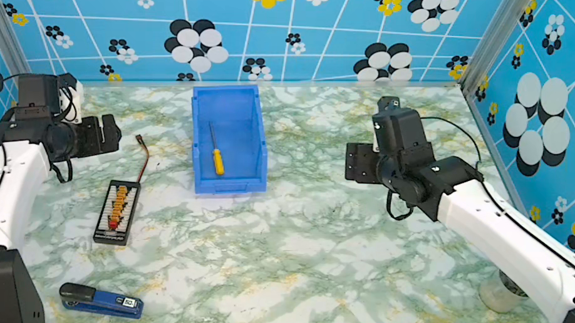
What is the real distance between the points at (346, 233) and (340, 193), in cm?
9.6
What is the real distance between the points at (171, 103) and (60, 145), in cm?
54.6
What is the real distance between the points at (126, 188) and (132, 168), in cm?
7.2
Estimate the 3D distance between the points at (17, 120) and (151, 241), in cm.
40.6
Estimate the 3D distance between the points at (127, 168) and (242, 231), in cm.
30.4
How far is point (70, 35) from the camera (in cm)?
115.2
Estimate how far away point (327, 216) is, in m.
0.979
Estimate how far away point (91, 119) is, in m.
0.782
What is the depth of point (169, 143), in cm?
110.7
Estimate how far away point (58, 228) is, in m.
0.970
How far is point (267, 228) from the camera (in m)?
0.968
